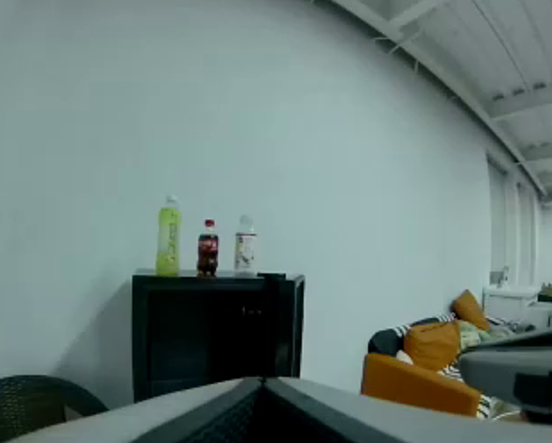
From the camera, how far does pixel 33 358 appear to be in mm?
676

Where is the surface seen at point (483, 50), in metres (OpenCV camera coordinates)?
(1.817, -1.535, 1.879)

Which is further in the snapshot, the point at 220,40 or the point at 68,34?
the point at 220,40

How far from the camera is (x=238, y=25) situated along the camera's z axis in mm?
1232

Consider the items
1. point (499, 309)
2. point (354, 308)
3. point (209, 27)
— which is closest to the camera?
point (209, 27)

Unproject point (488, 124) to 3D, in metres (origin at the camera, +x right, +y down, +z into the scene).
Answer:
(2.517, -1.201, 2.716)

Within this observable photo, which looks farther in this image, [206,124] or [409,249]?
[409,249]

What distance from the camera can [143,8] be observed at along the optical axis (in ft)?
3.246

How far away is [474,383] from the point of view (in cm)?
12.9

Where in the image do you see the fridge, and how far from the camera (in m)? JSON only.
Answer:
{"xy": [218, 334], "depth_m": 0.942}

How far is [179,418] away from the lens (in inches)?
2.74

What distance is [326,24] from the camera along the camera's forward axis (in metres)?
1.568

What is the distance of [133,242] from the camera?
918 mm

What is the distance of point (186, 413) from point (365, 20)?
2.200 meters

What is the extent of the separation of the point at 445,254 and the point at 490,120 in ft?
6.183

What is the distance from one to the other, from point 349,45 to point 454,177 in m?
1.522

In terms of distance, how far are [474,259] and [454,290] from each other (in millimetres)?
560

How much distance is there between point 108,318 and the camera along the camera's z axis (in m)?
0.839
